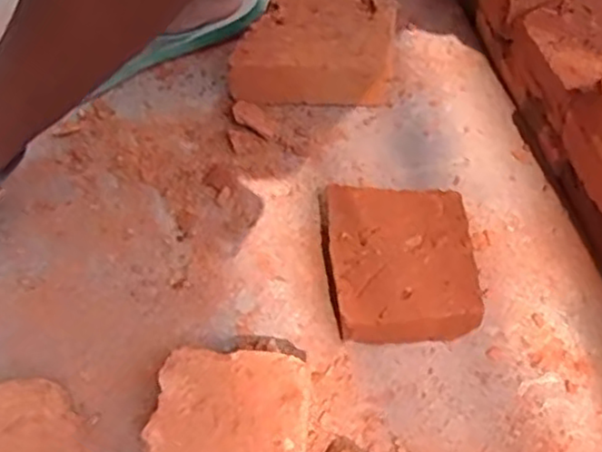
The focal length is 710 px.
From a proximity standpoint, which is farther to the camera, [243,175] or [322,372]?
[243,175]

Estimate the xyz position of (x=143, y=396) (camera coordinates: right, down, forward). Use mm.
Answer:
(-114, 124, 523)

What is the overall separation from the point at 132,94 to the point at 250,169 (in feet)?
0.485

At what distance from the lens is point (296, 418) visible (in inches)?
17.96

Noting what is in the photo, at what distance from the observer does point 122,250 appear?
59.2 cm

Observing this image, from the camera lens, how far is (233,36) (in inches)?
27.77

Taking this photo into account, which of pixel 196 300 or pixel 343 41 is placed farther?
pixel 343 41

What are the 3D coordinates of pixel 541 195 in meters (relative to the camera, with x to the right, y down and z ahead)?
(0.203, -0.026, 0.595)

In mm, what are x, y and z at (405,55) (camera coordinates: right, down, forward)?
(102, -166, 693)

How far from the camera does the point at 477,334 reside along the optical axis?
530 mm

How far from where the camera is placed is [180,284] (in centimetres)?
57.1

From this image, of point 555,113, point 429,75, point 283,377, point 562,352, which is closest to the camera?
point 283,377

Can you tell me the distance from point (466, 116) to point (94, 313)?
363 mm

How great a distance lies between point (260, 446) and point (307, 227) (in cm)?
20.5

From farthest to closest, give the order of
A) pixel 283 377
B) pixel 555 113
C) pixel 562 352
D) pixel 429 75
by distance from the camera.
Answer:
pixel 429 75 > pixel 555 113 > pixel 562 352 > pixel 283 377

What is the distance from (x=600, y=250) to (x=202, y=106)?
372mm

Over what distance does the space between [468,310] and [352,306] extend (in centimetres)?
8.0

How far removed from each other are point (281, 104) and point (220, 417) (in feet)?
1.035

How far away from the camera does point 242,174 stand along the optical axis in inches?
24.62

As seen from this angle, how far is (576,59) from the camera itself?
1.826 ft

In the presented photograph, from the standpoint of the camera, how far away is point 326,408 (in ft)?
1.677

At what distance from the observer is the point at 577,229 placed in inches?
22.52
